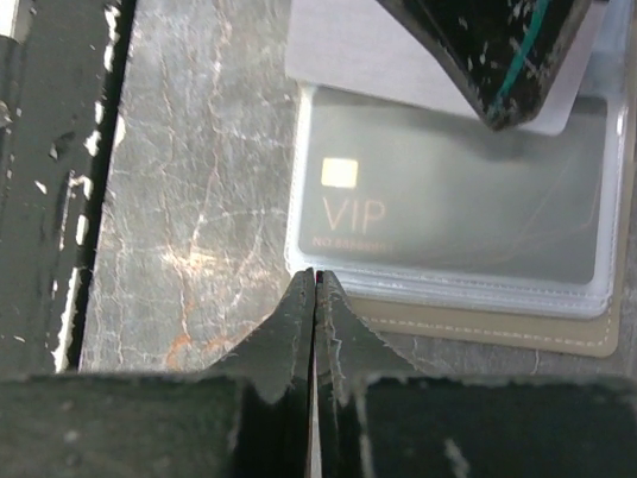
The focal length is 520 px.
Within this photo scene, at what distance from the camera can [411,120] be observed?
6.52 inches

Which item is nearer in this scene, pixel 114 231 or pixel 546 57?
pixel 546 57

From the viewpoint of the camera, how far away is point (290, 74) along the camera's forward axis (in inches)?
6.48

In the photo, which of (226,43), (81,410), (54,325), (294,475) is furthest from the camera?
(54,325)

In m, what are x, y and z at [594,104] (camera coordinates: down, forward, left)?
(-0.041, 0.153, -0.084)

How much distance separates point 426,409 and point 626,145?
0.153m

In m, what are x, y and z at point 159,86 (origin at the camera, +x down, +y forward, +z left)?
(-0.057, 0.189, 0.059)

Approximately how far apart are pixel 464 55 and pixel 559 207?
6.9 cm

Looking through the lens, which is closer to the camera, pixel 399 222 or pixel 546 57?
pixel 546 57

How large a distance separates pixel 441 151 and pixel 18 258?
0.171 metres

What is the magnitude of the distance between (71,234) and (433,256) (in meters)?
0.138

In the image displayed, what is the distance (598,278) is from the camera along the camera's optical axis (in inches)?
6.14

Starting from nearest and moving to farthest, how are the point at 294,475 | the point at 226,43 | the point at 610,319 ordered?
the point at 294,475 < the point at 610,319 < the point at 226,43

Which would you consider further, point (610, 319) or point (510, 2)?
point (610, 319)

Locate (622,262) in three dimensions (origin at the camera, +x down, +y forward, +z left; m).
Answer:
(0.007, 0.154, -0.092)

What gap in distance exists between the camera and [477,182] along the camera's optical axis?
0.163 meters

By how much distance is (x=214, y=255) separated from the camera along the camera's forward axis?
0.613 ft

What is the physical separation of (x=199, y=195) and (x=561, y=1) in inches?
5.16

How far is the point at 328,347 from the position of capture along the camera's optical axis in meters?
0.089

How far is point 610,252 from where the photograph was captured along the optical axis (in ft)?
0.508

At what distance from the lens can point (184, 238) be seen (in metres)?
0.189

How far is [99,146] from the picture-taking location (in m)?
0.197

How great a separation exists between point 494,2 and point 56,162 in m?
0.172
